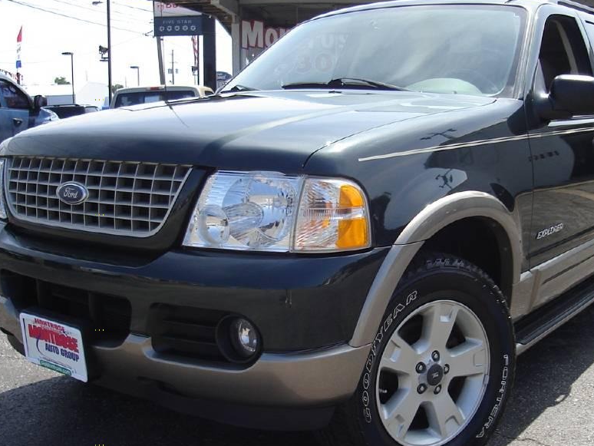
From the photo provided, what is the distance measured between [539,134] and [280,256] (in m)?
1.54

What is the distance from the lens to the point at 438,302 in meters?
2.44

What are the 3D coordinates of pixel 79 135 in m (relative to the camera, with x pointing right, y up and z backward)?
(-0.76, 0.31, -2.55)

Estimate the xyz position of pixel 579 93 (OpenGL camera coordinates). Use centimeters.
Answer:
(118, 54, -293)

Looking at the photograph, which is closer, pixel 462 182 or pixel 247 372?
pixel 247 372

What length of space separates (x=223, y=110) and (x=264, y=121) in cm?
37

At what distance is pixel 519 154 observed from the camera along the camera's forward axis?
9.43ft

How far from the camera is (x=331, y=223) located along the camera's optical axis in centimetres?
210

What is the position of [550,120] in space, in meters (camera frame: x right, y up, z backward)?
(1.12, 0.45, -3.10)

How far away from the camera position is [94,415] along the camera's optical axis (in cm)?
318

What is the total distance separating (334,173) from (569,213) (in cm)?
170

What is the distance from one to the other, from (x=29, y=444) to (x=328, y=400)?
145cm

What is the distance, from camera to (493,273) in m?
2.93

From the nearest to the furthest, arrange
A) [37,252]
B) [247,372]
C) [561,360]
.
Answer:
[247,372], [37,252], [561,360]

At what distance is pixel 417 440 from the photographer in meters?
2.48

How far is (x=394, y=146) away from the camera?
2300 millimetres

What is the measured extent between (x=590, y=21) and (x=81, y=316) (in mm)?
3316

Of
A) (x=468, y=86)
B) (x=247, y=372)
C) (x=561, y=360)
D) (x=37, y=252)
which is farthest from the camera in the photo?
(x=561, y=360)

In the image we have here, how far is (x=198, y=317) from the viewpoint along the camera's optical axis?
7.04 feet

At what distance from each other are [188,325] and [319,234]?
0.48 m

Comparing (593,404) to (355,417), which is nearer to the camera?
(355,417)

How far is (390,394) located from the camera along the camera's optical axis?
2.54 m
